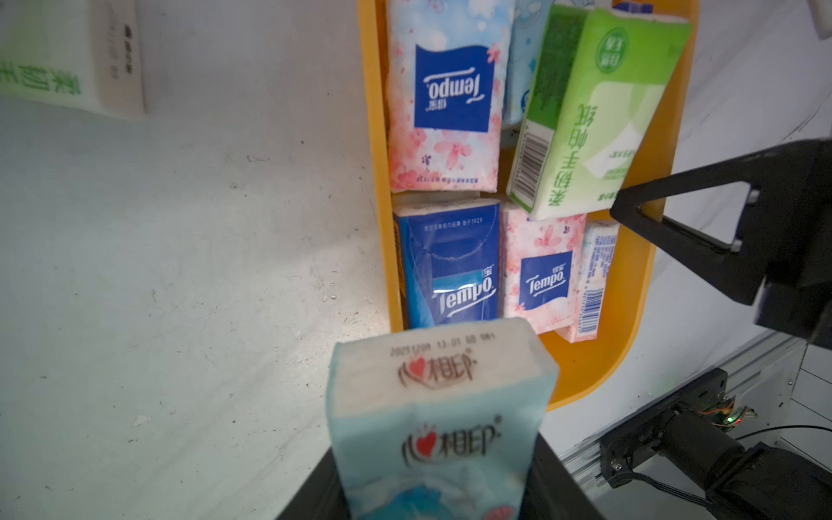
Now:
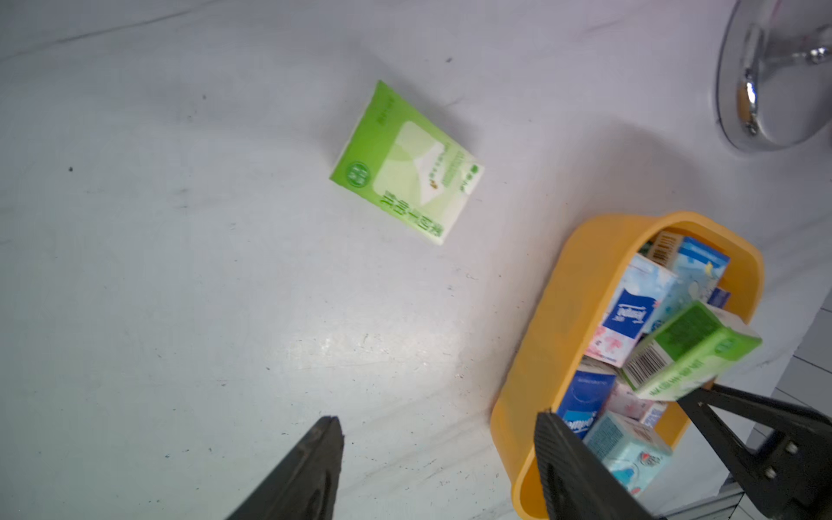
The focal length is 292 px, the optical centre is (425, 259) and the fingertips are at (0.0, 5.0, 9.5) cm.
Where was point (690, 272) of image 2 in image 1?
out of view
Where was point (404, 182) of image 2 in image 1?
out of view
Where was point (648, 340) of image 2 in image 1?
[523, 129]
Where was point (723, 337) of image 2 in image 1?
[600, 34]
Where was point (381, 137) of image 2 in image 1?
out of view
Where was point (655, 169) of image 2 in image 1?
out of view
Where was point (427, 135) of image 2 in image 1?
out of view
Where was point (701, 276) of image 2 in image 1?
out of view
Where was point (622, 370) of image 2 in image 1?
[507, 190]
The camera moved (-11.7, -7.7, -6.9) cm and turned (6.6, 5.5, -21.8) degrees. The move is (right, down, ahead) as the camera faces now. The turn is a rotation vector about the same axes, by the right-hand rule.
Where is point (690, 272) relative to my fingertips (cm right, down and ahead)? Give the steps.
Match in image 1: out of view, so can't triangulate
Depth ≈ 20.3 cm
Right of the camera = (x − centre x) × depth ÷ focal length = (690 − 425) × 20.3 ÷ 292 = 18.4 cm
Down from the camera = (y − centre y) × depth ÷ focal length = (272 − 259) × 20.3 ÷ 292 = 0.9 cm
Offset = (right, down, depth) − fingertips = (18.4, 0.9, 20.3) − (0.0, 5.0, 9.5) = (18.4, -4.1, 10.8) cm
Would closing now pinch that exact spot? no
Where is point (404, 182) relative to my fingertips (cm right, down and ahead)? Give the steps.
Match in image 1: out of view, so can't triangulate
Depth ≈ 15.4 cm
Right of the camera ≈ -1.1 cm
Down from the camera ≈ -3.8 cm
Offset = (right, down, depth) − fingertips = (-1.1, -3.8, 15.4) − (0.0, 5.0, 9.5) = (-1.1, -8.8, 5.9) cm
Would closing now pinch that exact spot? no
